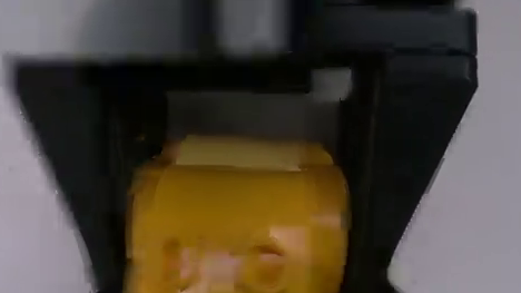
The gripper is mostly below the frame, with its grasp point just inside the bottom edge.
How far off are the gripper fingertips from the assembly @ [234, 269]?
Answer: 0.6 inches
